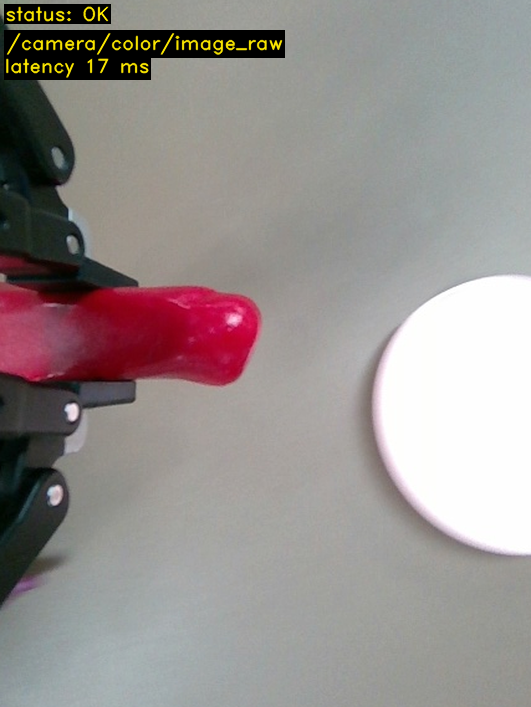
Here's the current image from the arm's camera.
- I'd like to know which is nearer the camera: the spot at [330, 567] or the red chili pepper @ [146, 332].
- The red chili pepper @ [146, 332].
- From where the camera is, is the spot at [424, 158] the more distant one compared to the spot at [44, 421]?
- Yes
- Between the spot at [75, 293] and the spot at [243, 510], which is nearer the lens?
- That's the spot at [75, 293].
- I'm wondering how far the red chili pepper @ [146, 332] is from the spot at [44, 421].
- About 1.3 inches.
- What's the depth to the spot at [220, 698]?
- Its depth is about 12.7 inches.
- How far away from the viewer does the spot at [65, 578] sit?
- Around 13.5 inches.
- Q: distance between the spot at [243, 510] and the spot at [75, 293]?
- Straight line: 10.0 inches.
